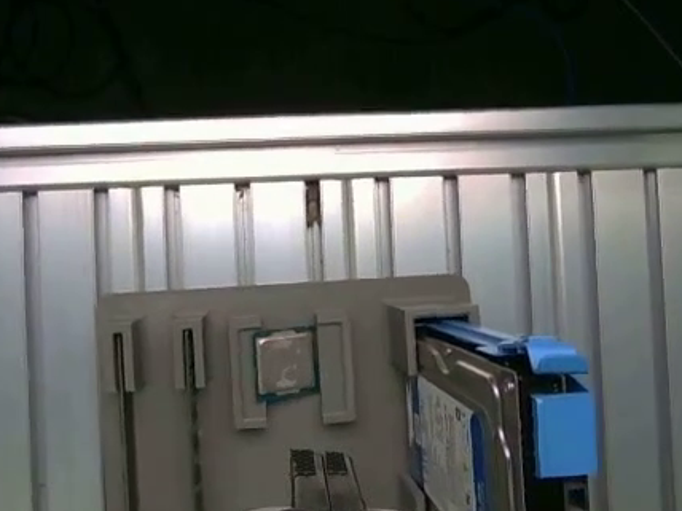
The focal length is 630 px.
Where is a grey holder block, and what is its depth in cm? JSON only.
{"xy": [335, 354], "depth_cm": 34.3}
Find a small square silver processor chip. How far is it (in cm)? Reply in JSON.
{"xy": [286, 354], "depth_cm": 34.1}
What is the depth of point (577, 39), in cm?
121.8
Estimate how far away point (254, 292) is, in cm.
35.0
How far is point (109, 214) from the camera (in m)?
0.357
